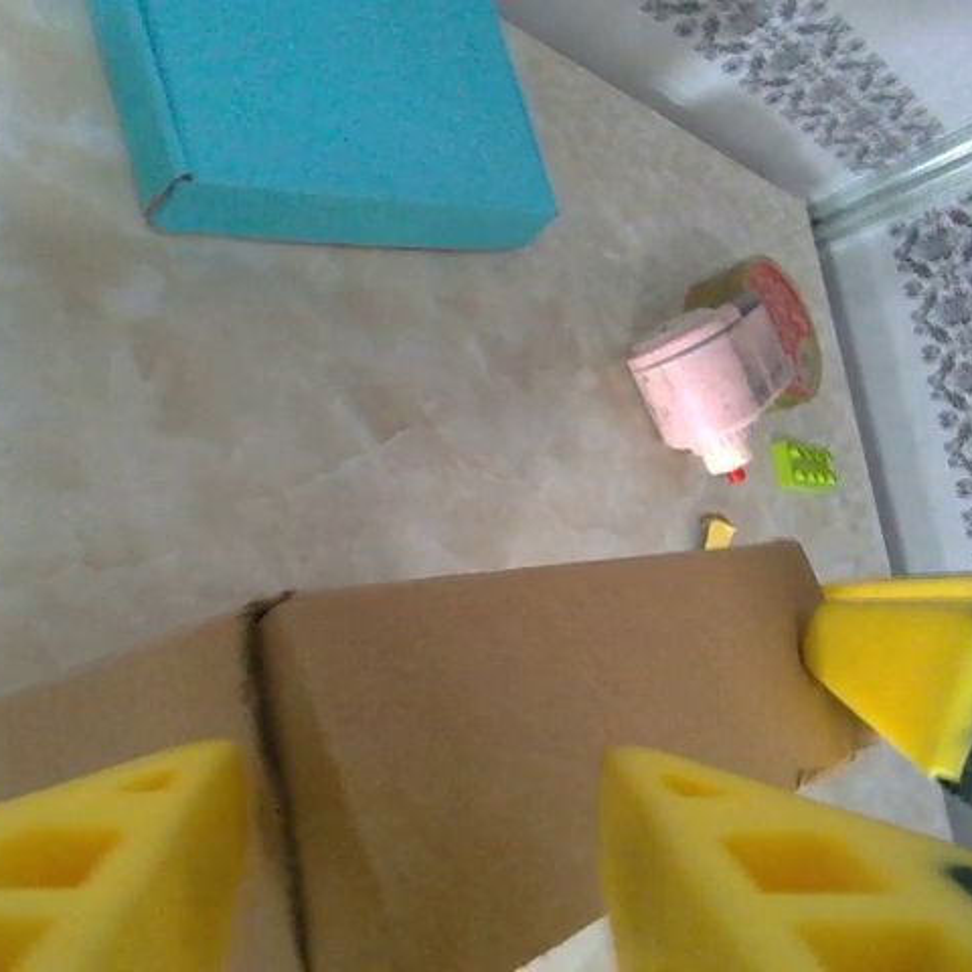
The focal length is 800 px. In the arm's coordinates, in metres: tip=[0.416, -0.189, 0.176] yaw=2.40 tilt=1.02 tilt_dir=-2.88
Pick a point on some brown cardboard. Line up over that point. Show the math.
Brown cardboard: pixel (156, 697)
Going straight down, the gripper lands at: (374, 782)
Gap right in the image ≈ -0.009 m
Gap up in the image ≈ 0.013 m
Image right, in the arm's axes = (cos(yaw), sin(yaw)) = (cos(2.40), sin(2.40)) = (-0.737, 0.675)
Image up, in the arm's axes = (-sin(yaw), cos(yaw)) = (-0.675, -0.737)
Move = gap right · image right + gap up · image up = -0.009 · (-0.737, 0.675) + 0.013 · (-0.675, -0.737) = (-0.002, -0.016) m
Target = tip + move = (0.416, -0.189) + (-0.002, -0.016) = (0.414, -0.205) m
Distance to move = √((-0.002)² + (-0.016)²) = 0.016 m
Lined up before moving (within 0.02 m)? 0.016 < 0.02, so yes
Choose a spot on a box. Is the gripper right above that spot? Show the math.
Box: pixel (365, 122)
Going straight down, the gripper lands at: (374, 782)
Gap right in the image ≈ 0.077 m
Gap up in the image ≈ 0.240 m
Image right, in the arm's axes = (cos(yaw), sin(yaw)) = (cos(2.40), sin(2.40)) = (-0.737, 0.675)
Image up, in the arm's axes = (-sin(yaw), cos(yaw)) = (-0.675, -0.737)
Move = gap right · image right + gap up · image up = 0.077 · (-0.737, 0.675) + 0.240 · (-0.675, -0.737) = (-0.219, -0.125) m
Target = tip + move = (0.416, -0.189) + (-0.219, -0.125) = (0.197, -0.314) m
Distance to move = √((-0.219)² + (-0.125)²) = 0.252 m
Lined up (within 0.02 m)? 0.252 ≥ 0.02, so no
